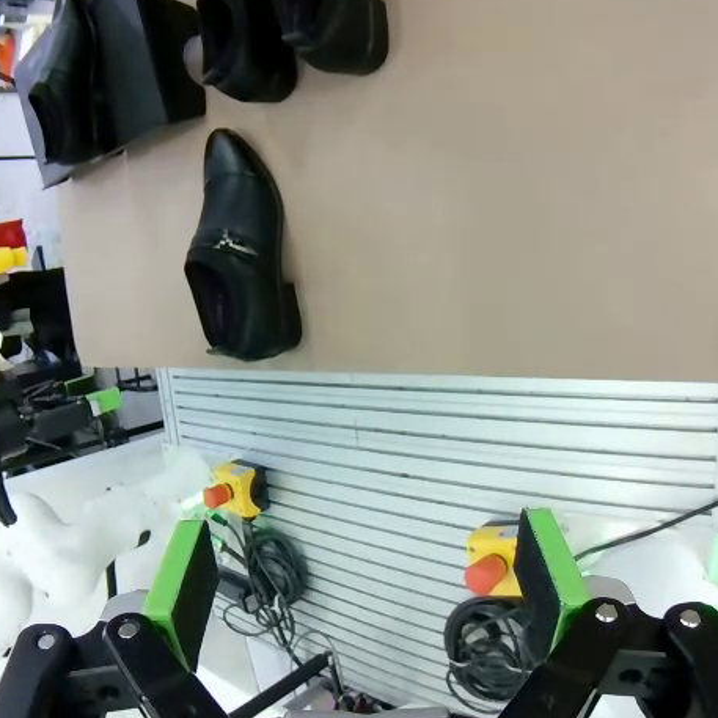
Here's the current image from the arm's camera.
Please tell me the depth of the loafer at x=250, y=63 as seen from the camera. ~506 millimeters.
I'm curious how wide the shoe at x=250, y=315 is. ~101 millimeters.
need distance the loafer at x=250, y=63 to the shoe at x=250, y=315 ~258 millimeters.
